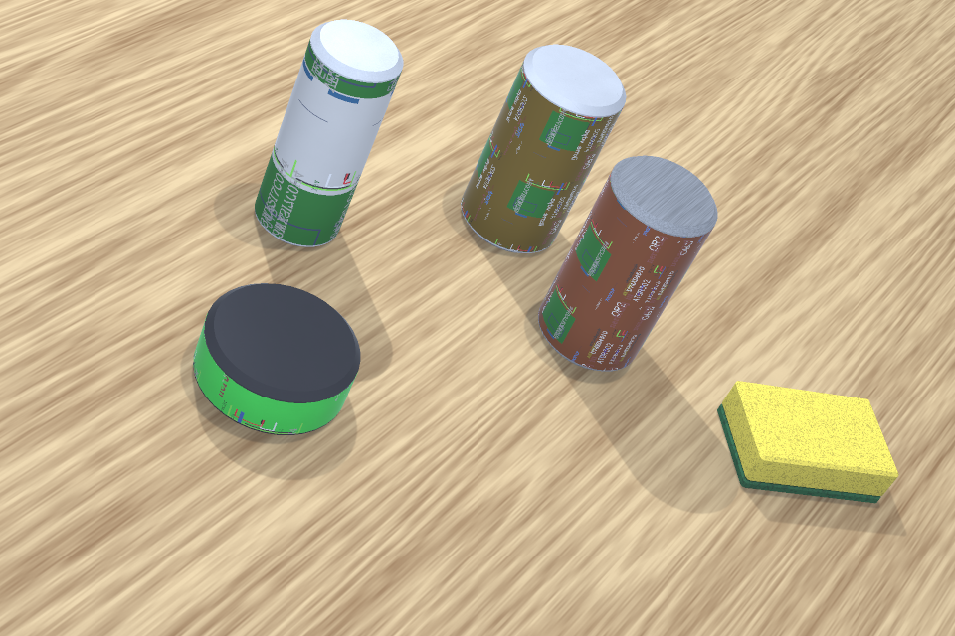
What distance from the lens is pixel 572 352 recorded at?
94.9 centimetres

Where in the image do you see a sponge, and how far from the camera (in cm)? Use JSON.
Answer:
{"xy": [806, 442], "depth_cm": 93.7}

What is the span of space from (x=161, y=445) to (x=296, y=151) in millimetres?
192

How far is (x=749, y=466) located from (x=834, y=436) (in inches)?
2.40

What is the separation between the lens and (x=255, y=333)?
835 millimetres

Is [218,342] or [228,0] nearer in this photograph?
[218,342]

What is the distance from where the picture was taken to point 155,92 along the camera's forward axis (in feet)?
3.284

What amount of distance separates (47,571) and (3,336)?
0.147 meters

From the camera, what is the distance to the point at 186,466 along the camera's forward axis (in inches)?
31.64

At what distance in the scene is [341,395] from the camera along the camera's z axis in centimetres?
83.8

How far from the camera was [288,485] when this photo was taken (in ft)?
2.684

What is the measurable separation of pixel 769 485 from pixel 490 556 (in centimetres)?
19.6

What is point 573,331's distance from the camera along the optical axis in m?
0.941

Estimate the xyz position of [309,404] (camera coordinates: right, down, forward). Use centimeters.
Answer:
(-8.6, 4.5, 82.2)

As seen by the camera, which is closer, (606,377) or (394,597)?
(394,597)

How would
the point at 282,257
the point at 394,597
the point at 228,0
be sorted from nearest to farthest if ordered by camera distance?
the point at 394,597, the point at 282,257, the point at 228,0

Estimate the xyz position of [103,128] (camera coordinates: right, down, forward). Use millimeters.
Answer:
(-225, -114, 961)

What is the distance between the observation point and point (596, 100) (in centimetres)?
94.0
